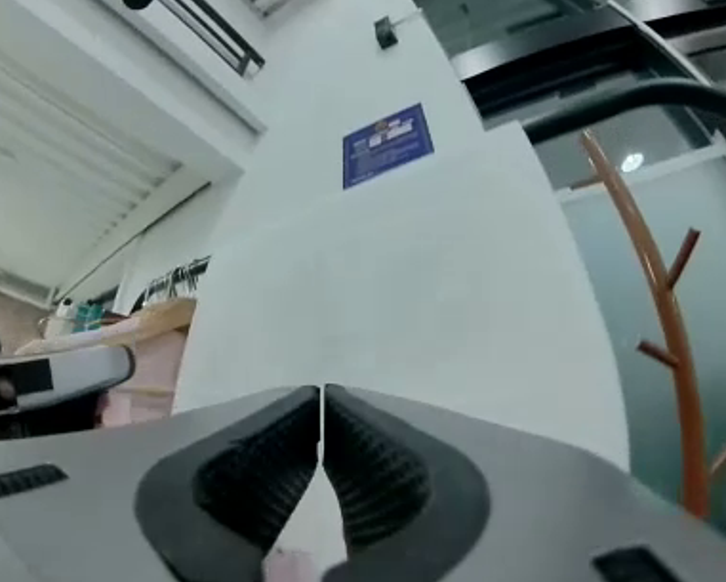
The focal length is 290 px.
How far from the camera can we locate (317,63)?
1295 millimetres

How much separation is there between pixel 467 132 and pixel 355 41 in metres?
1.051

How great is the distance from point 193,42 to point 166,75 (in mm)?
224

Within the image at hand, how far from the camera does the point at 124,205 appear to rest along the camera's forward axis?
71.57 inches

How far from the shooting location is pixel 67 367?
0.393 feet

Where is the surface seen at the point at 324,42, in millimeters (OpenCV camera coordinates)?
(-191, -1500, 1361)

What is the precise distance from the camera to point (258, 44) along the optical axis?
75.59 inches

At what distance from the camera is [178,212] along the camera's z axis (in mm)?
1585

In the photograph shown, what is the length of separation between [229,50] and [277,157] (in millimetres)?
1330

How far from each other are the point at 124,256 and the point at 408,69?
2.687 m

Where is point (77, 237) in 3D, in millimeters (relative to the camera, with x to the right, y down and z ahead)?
(-3040, -466, 2176)

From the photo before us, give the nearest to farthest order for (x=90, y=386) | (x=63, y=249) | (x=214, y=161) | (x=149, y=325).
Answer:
(x=90, y=386), (x=149, y=325), (x=214, y=161), (x=63, y=249)

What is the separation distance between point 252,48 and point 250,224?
70.06 inches

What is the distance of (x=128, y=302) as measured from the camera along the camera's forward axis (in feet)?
5.173

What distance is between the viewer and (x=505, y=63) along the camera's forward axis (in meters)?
0.993

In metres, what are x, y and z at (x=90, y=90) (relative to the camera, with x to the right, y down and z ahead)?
(-1.131, -0.809, 0.704)

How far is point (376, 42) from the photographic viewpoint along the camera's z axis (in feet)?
3.533

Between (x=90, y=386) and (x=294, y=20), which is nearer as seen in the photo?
(x=90, y=386)

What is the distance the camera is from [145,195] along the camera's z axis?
1.746 meters

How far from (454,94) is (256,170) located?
3.010 ft

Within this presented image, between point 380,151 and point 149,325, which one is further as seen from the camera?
point 380,151

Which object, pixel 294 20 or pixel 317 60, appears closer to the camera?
pixel 317 60

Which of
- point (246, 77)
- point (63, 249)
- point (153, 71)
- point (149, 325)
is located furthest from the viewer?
point (63, 249)
